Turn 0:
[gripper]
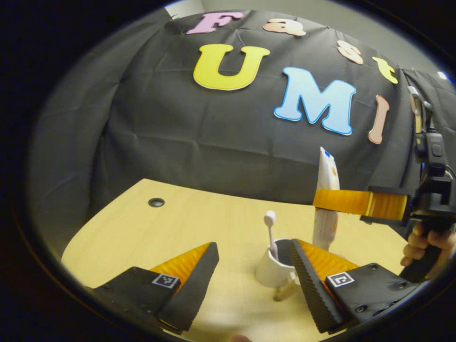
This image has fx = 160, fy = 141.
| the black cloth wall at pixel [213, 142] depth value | 640 mm |
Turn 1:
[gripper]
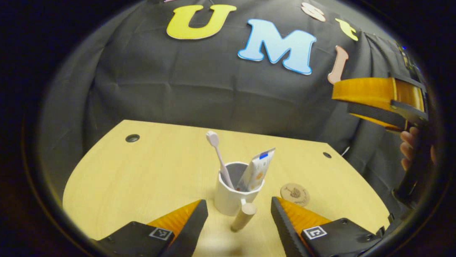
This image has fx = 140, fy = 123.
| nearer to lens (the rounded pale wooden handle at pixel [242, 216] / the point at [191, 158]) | the rounded pale wooden handle at pixel [242, 216] |
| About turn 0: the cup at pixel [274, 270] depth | 196 mm |
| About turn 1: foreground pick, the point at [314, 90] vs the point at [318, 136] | the point at [314, 90] |
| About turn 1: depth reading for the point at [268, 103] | 634 mm |
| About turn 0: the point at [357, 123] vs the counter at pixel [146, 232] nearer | the counter at pixel [146, 232] |
